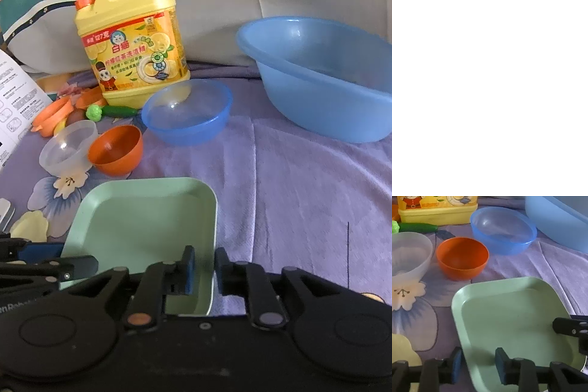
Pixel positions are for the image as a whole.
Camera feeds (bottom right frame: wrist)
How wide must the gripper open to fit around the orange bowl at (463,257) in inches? 2.6in
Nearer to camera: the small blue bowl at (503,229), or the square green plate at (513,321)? The square green plate is in front.
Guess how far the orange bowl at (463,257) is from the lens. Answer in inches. It's about 9.1in away.
